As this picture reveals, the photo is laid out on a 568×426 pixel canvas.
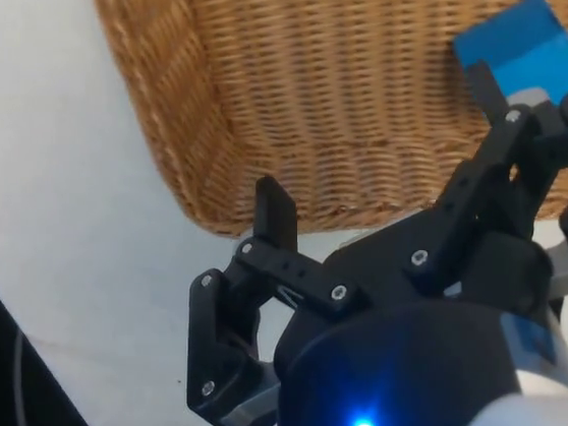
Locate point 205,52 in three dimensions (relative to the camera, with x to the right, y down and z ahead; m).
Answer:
(-0.045, -0.093, 0.361)

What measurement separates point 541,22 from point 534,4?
20 mm

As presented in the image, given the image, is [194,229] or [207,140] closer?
[207,140]

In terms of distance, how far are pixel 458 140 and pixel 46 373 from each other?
45.7cm

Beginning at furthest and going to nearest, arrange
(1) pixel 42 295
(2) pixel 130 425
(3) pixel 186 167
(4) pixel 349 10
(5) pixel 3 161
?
(2) pixel 130 425, (1) pixel 42 295, (5) pixel 3 161, (3) pixel 186 167, (4) pixel 349 10

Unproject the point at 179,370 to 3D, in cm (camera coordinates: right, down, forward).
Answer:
(-9.9, 15.1, 59.3)

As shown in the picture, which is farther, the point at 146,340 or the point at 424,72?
the point at 146,340

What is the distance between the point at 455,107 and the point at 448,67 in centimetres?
2.8

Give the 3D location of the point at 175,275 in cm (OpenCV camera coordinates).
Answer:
(-8.9, 5.1, 50.8)

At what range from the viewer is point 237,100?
380 mm

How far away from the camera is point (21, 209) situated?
47.5 centimetres

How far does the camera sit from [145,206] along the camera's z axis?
46.3 centimetres

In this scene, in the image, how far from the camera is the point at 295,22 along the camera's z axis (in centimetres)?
34.6

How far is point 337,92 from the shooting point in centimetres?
37.2

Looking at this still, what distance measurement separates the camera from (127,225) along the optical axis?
47.6 cm

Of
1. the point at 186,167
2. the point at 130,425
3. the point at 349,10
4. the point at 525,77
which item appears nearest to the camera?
the point at 525,77

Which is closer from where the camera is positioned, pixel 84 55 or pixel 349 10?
pixel 349 10

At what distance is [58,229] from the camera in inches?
19.06

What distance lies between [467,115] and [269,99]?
122 millimetres

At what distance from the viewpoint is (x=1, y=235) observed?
49.3cm

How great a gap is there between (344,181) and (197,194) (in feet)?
0.30

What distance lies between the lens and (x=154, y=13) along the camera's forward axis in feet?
1.06

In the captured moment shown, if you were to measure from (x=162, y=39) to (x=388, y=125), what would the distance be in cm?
14.5
